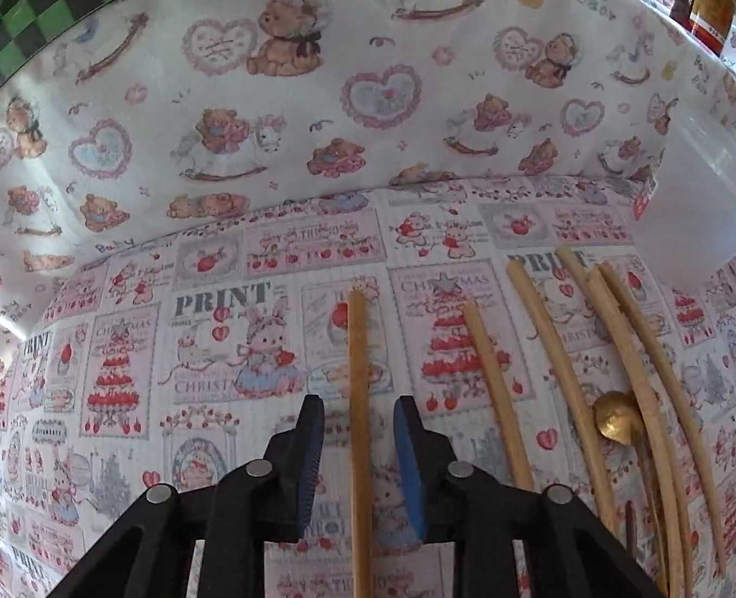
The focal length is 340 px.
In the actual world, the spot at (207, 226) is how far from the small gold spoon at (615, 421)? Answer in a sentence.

Between the spot at (207, 226) and the small gold spoon at (615, 421), the distance is 0.244 m.

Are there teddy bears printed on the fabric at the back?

Yes, several teddy bears.

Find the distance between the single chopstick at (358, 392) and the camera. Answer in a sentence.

The depth at the single chopstick at (358, 392) is 0.131 m.

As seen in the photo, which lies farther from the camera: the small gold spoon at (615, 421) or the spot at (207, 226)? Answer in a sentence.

Measured from the camera, the farther of the small gold spoon at (615, 421) and the spot at (207, 226) is the spot at (207, 226).

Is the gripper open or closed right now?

It's open.

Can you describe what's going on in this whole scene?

A black two-fingered gripper reaches over a surface covered in cute printed fabric, with a slim wooden stick between its fingers. More wooden sticks and a gold-coloured spoon lie to the right, near a translucent plastic cup. Behind them is white fabric printed with bears, hearts and rocking horses.

